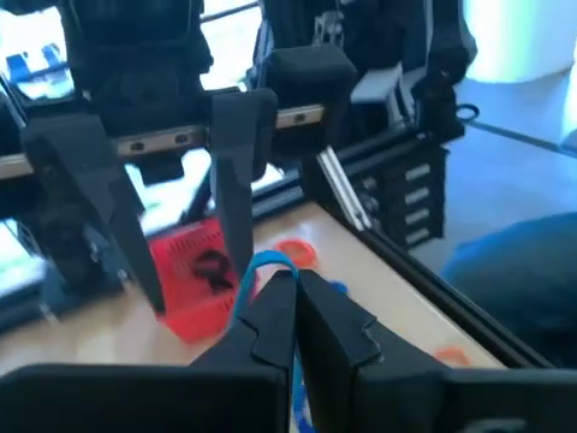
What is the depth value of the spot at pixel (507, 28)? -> 254.8 cm
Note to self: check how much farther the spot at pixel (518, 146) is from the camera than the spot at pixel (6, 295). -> 157.2 cm
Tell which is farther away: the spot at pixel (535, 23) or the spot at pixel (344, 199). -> The spot at pixel (535, 23)
